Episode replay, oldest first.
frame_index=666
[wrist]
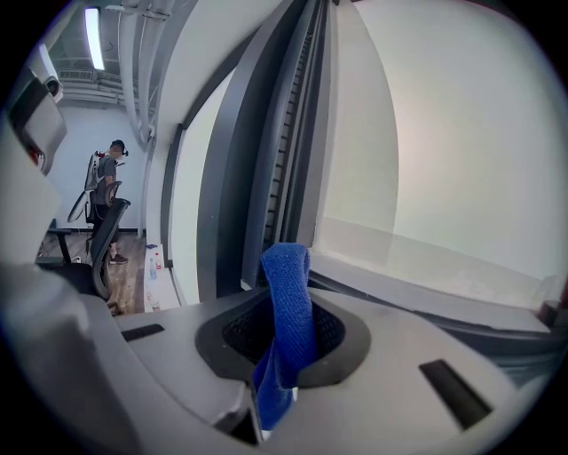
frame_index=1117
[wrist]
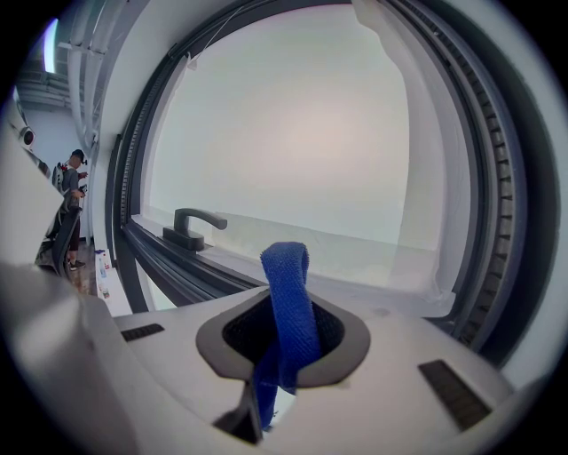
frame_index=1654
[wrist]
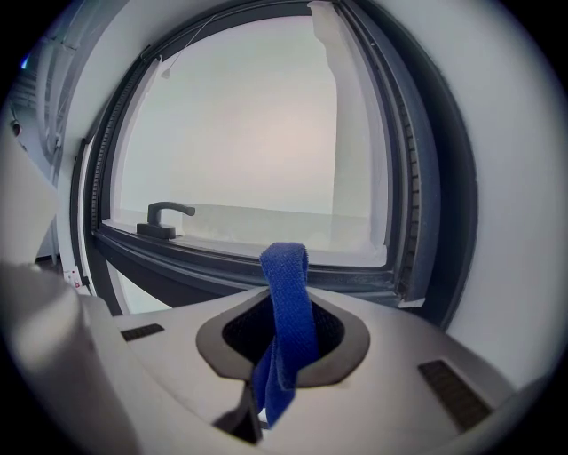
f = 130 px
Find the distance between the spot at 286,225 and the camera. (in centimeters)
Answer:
~18.9 centimetres
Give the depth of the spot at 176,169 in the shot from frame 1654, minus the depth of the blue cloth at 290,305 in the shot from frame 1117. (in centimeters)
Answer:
14.8 centimetres
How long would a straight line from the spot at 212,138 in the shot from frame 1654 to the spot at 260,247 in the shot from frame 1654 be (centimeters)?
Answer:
~21.0 centimetres
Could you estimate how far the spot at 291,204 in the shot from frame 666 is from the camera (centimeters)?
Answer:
~13.4 centimetres
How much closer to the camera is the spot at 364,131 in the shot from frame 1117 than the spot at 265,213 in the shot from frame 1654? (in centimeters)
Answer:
7.2 centimetres
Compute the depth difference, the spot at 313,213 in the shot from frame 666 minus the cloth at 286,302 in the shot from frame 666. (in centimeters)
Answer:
~8.3 centimetres
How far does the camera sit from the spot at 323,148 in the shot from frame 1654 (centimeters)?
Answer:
~17.1 centimetres
